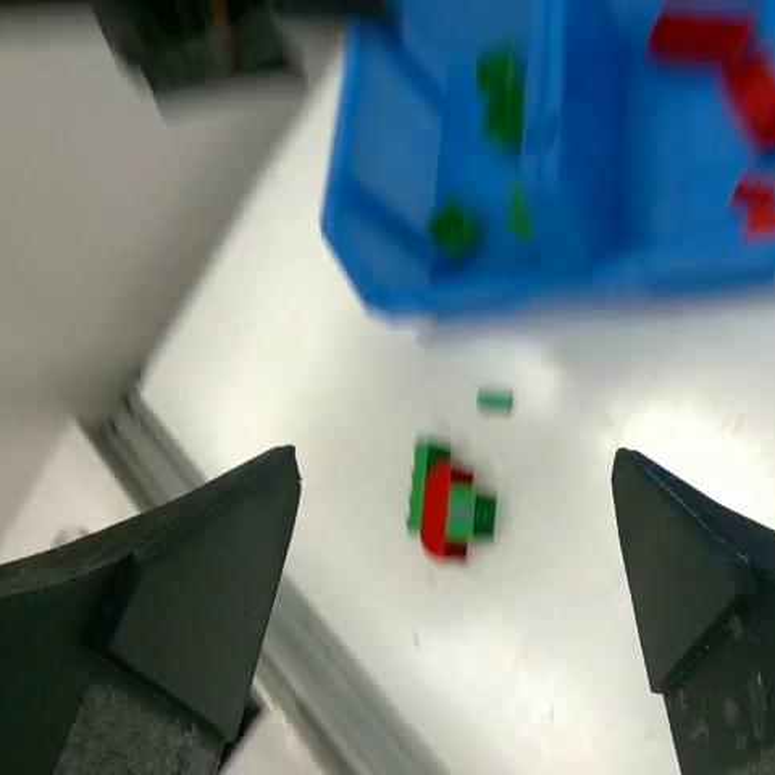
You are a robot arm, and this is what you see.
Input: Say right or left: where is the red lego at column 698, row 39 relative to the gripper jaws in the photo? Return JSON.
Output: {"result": "right"}
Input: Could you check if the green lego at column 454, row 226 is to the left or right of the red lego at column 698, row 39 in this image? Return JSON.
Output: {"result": "left"}
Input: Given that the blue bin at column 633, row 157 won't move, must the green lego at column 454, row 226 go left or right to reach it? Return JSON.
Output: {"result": "right"}
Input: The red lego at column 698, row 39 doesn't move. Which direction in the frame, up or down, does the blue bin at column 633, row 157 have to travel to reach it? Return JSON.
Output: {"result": "up"}
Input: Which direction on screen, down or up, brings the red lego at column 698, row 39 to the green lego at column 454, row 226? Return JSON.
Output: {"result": "down"}
